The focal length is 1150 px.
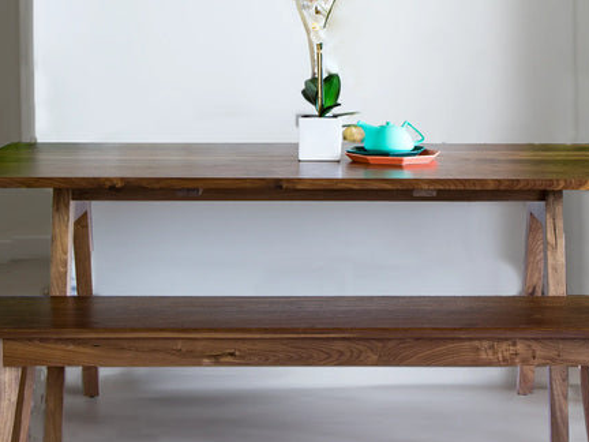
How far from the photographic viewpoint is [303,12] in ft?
10.5

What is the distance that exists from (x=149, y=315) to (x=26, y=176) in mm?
484

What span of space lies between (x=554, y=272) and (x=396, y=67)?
1169 millimetres

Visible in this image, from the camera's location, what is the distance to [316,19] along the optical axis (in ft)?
10.4

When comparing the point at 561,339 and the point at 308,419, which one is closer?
the point at 561,339

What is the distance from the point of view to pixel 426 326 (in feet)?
8.31

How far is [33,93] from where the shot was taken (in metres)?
4.04

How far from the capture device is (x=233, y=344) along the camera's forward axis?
8.35 ft

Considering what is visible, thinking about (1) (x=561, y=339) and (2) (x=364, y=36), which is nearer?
(1) (x=561, y=339)

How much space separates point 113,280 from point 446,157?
1.35 m

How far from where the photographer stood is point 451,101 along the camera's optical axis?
13.3 feet

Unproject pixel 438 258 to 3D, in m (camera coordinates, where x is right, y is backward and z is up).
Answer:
(0.50, -4.03, -0.13)

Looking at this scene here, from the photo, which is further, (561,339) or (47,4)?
(47,4)

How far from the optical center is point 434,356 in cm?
253

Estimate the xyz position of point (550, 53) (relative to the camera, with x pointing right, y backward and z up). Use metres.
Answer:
(0.91, -4.03, 0.59)

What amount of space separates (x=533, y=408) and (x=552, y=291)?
0.64 metres

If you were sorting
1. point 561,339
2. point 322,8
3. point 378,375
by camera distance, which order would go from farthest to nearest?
point 378,375 > point 322,8 > point 561,339

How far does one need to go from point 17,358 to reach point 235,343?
48cm

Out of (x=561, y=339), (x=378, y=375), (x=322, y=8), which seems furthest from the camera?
(x=378, y=375)

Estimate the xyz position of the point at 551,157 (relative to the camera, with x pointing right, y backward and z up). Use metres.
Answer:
(0.73, -3.27, 0.18)

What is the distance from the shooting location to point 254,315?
2.66 metres

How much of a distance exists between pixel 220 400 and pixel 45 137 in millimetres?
1108

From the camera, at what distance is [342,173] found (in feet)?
9.54
